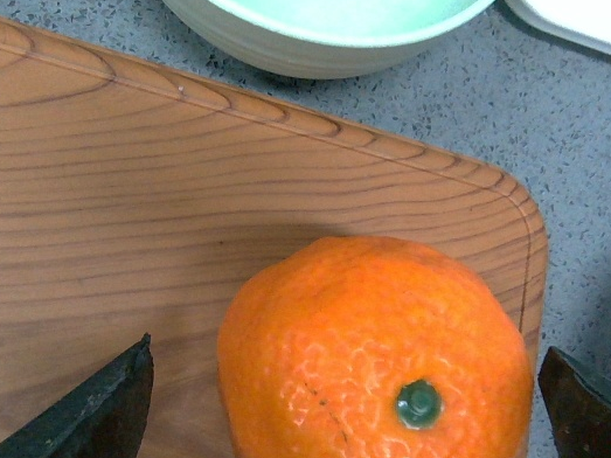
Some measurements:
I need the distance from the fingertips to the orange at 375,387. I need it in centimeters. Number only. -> 1.9
